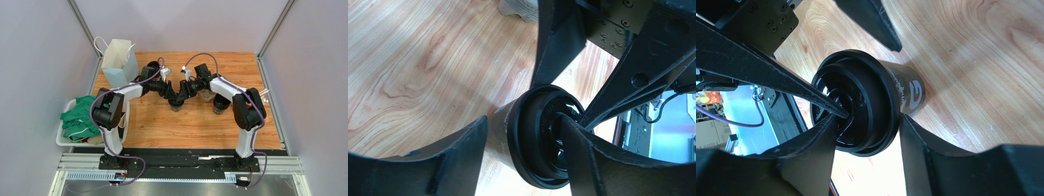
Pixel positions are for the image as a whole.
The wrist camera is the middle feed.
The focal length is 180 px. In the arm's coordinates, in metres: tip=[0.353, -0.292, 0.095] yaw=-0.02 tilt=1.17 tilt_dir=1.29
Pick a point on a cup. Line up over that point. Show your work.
Cup: at (511, 130)
Spot straight below the gripper: (523, 121)
Gap right in the image ≈ -0.016 m
Gap up in the image ≈ -0.008 m
Image right, in the arm's axes = (cos(yaw), sin(yaw)) = (cos(-0.02), sin(-0.02)) = (1.000, -0.020)
Image up, in the arm's axes = (-sin(yaw), cos(yaw)) = (0.020, 1.000)
Move = gap right × image right + gap up × image up = -0.016 × (1.000, -0.020) + (-0.008) × (0.020, 1.000) = (-0.016, -0.008) m
Target = tip + move = (0.353, -0.292) + (-0.016, -0.008) = (0.337, -0.300) m
Distance to move = √((-0.016)² + (-0.008)²) = 0.018 m
Lined up to begin with (within 0.02 m)? 0.018 < 0.02, so yes
